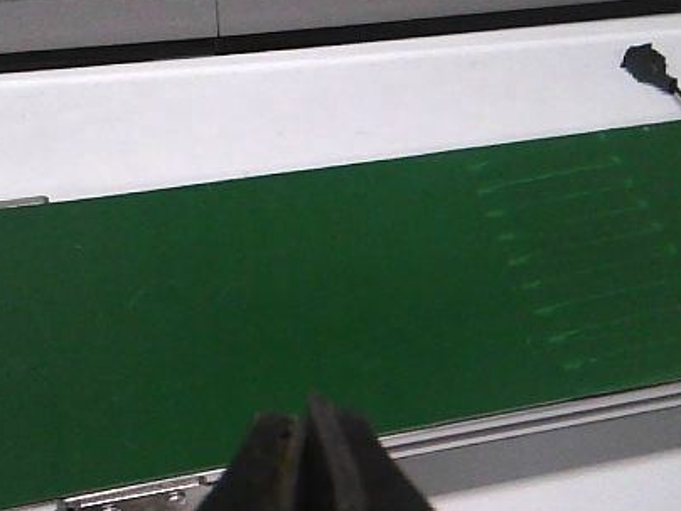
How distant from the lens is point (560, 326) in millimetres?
364

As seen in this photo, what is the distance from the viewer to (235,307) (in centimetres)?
35.9

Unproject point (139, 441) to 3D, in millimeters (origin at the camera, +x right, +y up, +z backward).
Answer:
(-78, -72, -316)

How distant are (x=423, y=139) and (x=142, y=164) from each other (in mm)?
178

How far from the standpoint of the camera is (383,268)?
0.377 meters

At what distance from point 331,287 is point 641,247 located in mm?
148

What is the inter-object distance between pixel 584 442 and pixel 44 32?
408 millimetres

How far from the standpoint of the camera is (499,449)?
14.32 inches

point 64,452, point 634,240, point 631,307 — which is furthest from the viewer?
point 634,240

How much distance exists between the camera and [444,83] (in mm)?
568

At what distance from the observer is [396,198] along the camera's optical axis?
0.405 meters

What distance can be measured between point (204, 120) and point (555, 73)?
0.244 m

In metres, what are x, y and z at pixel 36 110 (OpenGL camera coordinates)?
(-0.194, 0.092, -0.522)

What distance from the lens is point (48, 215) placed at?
382 millimetres

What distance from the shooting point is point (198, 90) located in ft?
1.793

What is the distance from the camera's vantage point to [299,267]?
14.75 inches

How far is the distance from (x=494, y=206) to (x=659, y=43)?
286 millimetres

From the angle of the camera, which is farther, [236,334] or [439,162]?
[439,162]

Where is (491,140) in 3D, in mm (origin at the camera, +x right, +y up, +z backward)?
(96, 73, -536)

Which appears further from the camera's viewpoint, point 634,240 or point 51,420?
point 634,240

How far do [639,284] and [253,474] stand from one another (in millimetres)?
321

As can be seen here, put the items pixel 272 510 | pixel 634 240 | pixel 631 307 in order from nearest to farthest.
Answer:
pixel 272 510 → pixel 631 307 → pixel 634 240

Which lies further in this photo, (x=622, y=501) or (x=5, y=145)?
(x=5, y=145)
